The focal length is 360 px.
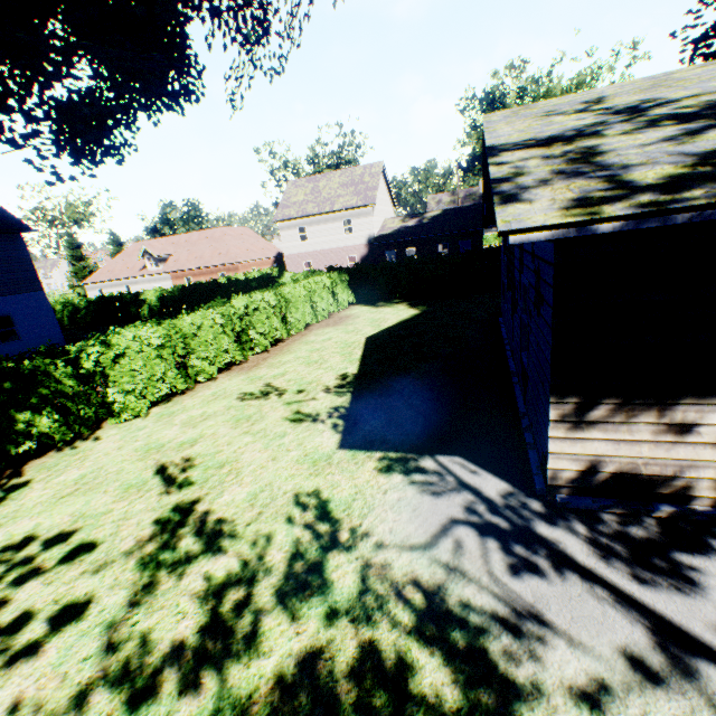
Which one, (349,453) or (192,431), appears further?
(192,431)

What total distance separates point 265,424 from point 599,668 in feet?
22.2

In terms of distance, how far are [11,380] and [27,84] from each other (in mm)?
8248

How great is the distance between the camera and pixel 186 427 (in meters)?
8.63

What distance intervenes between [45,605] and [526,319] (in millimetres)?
8083

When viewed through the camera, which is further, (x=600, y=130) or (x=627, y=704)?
(x=600, y=130)

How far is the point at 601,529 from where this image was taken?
4.30m

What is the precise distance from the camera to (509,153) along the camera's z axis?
4.55 metres

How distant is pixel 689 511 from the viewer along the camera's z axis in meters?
4.15

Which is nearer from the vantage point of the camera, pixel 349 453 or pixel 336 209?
pixel 349 453

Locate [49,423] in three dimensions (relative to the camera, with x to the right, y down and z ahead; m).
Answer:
(-6.91, 1.47, 8.02)

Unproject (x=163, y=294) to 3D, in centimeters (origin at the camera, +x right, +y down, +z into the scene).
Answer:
(-1580, -515, 2914)

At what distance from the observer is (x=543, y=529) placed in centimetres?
442

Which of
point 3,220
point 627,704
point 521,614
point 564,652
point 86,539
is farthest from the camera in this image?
point 3,220

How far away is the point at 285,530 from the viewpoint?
499cm

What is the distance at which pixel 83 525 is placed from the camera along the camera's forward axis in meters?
5.70

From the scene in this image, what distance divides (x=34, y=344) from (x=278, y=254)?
1236 inches

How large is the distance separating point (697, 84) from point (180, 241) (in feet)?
168

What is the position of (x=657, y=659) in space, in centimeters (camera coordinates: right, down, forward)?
(252, 254, 301)

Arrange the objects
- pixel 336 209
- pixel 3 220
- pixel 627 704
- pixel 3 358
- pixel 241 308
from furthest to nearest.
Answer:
1. pixel 336 209
2. pixel 3 220
3. pixel 241 308
4. pixel 3 358
5. pixel 627 704

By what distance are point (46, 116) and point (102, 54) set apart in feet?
8.52

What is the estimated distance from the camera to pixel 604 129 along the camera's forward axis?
4426mm

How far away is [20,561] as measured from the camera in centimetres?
513
